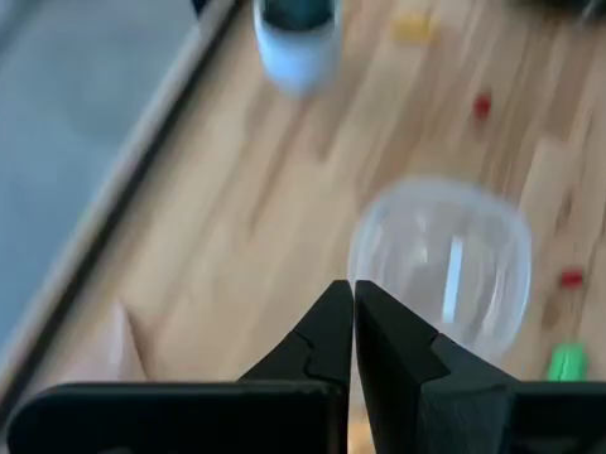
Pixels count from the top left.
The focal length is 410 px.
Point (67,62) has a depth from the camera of 1.08 meters.
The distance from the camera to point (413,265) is 0.43 meters.
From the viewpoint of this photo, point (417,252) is 0.44 meters away.
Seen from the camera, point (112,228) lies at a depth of 0.47 meters.
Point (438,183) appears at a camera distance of 0.46 meters.
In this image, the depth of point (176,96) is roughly 0.50 meters.
